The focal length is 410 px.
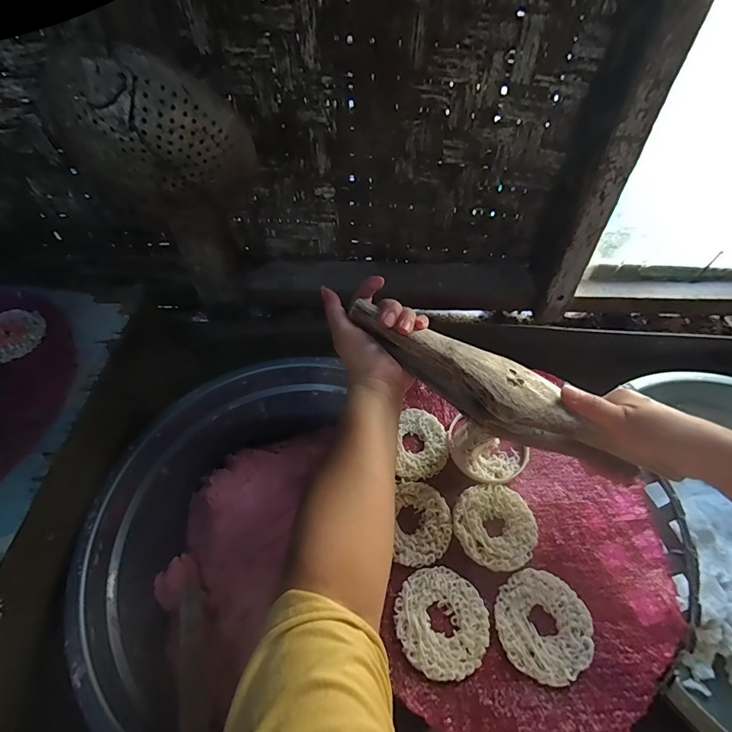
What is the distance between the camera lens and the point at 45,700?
360mm

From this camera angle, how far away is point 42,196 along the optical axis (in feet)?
2.058

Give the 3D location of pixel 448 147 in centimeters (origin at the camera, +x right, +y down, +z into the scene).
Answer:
(11.4, -30.4, 56.9)

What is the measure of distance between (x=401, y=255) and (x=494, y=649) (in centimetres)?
56.4

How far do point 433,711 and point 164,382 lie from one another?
1.404 ft

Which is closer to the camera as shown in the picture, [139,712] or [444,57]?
[139,712]

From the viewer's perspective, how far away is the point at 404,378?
393 millimetres

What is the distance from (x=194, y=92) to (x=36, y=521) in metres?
0.395

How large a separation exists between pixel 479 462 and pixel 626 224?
0.840 meters

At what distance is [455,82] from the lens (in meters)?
0.507

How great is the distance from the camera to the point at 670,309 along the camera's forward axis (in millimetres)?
765

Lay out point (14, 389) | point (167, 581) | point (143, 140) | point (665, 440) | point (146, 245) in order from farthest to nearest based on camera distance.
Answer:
point (146, 245), point (167, 581), point (14, 389), point (143, 140), point (665, 440)

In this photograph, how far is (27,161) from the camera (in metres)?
0.581

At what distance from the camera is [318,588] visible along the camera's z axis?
25.4cm

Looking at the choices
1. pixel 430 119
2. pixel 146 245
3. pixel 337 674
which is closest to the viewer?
pixel 337 674

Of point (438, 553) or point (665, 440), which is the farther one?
point (438, 553)

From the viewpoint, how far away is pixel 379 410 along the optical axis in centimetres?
35.5

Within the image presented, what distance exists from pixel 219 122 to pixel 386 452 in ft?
1.090

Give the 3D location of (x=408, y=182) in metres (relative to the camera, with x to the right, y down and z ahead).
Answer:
(0.063, -0.273, 0.611)

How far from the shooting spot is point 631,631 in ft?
1.143

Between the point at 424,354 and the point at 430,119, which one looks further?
the point at 430,119

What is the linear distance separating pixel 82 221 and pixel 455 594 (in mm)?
754

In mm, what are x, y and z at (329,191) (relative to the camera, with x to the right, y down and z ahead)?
(-56, -268, 628)
